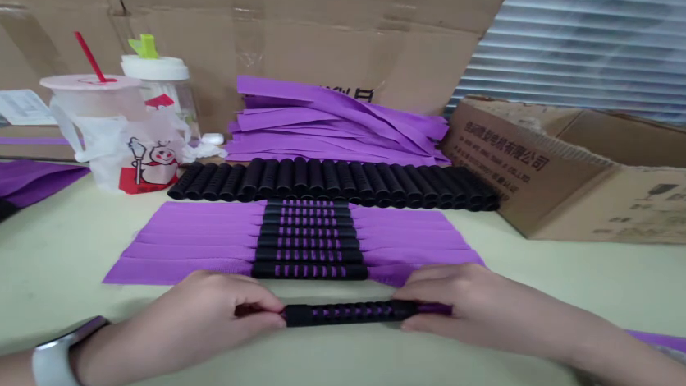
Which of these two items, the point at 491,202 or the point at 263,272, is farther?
the point at 491,202

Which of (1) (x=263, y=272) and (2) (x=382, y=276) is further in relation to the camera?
(2) (x=382, y=276)

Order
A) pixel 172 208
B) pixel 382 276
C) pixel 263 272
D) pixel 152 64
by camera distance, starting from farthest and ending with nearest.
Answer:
pixel 152 64, pixel 172 208, pixel 382 276, pixel 263 272

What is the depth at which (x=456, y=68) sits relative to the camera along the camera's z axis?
21.46 inches

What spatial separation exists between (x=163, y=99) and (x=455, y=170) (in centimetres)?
48.3

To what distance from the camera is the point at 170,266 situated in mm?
227

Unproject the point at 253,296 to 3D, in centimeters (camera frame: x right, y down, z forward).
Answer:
(-6.6, 10.3, 17.4)

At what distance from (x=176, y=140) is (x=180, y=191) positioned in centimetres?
9.3

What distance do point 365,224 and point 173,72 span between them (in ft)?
1.32

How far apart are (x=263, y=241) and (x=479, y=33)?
55.8cm

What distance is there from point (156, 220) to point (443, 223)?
0.38 metres

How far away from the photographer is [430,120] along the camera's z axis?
0.57 metres

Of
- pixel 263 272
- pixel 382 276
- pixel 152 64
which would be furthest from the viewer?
pixel 152 64

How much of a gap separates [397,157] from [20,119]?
30.68 inches

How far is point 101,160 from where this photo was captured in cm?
29.3

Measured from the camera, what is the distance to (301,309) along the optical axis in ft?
0.66

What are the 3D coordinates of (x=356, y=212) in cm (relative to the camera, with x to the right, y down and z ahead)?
(1.7, 3.7, 35.8)

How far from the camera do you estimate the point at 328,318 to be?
0.20 m

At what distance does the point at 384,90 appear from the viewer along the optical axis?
54.9 centimetres

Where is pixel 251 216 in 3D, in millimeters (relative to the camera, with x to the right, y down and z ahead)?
(-116, 40, 311)

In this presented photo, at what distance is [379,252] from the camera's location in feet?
0.96

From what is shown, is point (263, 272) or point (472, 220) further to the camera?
point (472, 220)

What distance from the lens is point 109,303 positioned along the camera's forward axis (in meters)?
0.19
